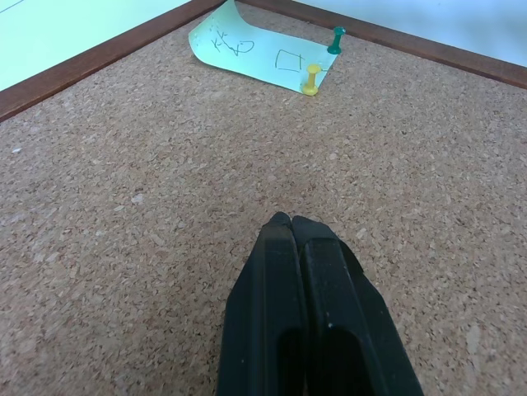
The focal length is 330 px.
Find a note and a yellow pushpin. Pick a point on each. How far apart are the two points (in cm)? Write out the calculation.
Note: pixel (227, 43), depth ≈ 18.3 cm
Yellow pushpin: pixel (310, 88), depth ≈ 15.6 cm
Gap across the image ≈ 5.5 cm
Depth gap = 18.3 - 15.6 = 2.7 cm
Total distance = √(gap across the image² + depth gap²) = √(5.5² + 2.7²) = 6.1 cm
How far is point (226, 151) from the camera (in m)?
0.132
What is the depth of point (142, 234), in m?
0.107
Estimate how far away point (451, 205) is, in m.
0.118
